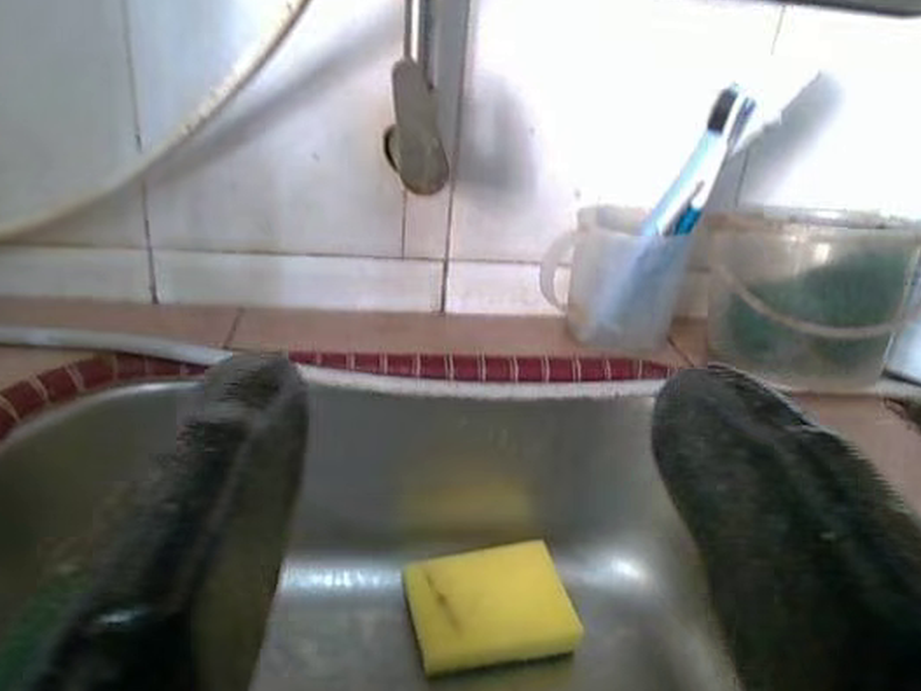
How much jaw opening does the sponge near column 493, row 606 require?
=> 0.07 meters
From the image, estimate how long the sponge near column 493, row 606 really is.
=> 0.10 meters
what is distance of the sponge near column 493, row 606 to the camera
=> 0.42 meters
